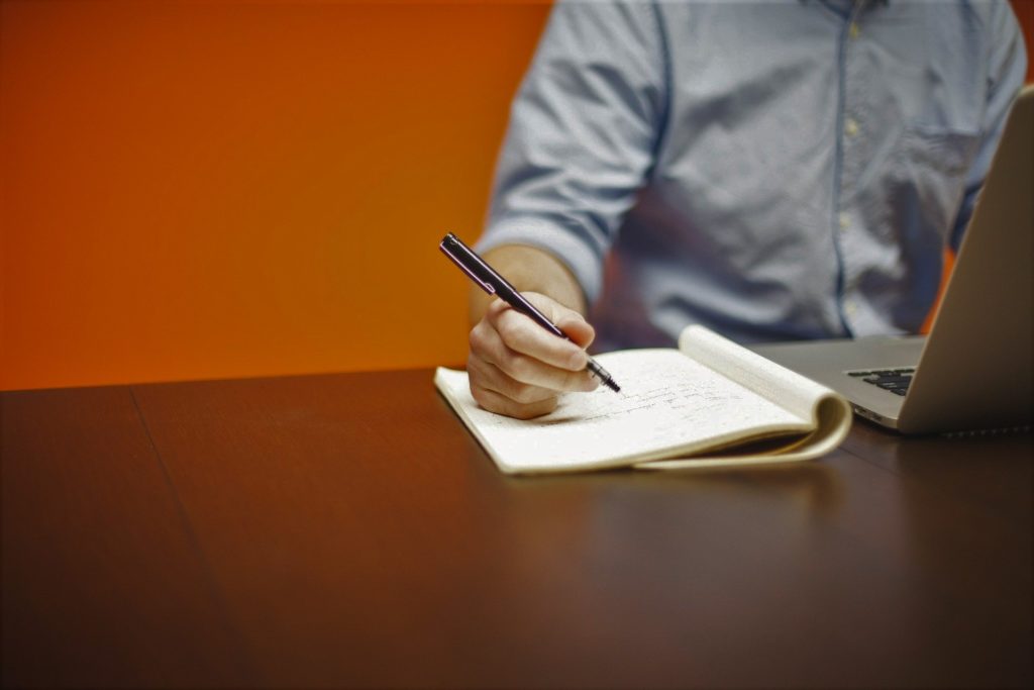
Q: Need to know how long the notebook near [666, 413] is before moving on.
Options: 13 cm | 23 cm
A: 23 cm
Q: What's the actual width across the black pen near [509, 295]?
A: 1 cm
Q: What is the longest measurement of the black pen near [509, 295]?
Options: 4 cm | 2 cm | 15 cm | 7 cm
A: 15 cm
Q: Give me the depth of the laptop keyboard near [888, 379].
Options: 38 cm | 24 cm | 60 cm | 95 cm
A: 95 cm
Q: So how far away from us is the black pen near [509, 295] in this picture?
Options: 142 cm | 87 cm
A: 87 cm
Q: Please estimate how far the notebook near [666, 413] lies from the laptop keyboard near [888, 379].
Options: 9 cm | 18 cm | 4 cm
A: 18 cm
